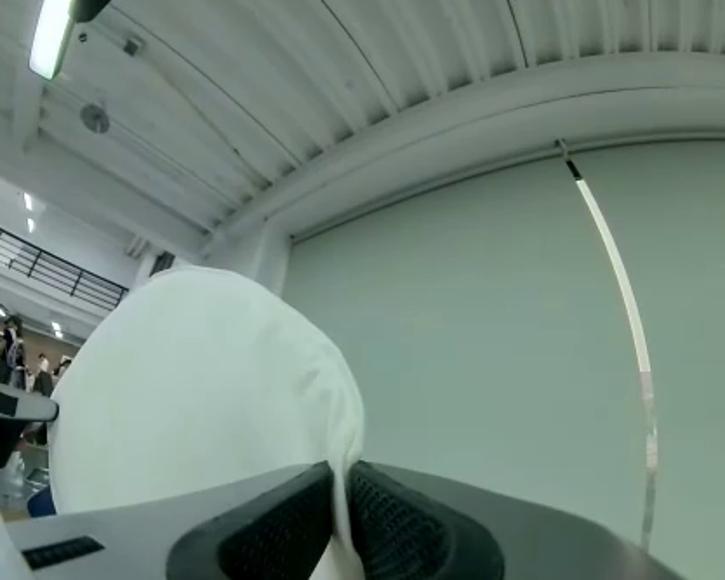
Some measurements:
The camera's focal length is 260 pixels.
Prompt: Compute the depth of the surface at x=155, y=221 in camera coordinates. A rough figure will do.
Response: Roughly 195 cm

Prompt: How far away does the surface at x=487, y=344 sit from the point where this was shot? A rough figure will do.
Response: Roughly 87 cm

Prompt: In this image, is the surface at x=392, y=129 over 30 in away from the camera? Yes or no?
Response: Yes

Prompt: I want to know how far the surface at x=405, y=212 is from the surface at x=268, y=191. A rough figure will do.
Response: Roughly 106 cm

